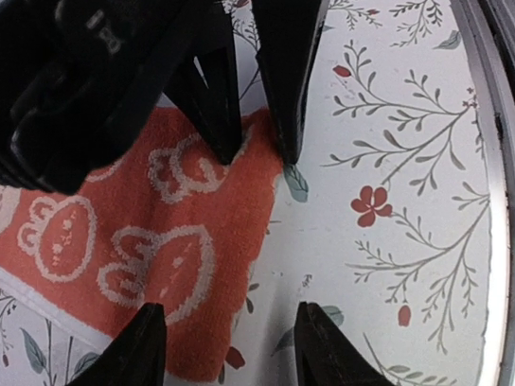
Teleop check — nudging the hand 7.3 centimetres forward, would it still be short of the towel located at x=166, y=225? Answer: no
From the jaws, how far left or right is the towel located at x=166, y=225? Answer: left: 2.9 centimetres
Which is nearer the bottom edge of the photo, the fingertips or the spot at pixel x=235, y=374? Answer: the spot at pixel x=235, y=374
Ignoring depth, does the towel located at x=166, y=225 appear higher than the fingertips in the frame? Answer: yes
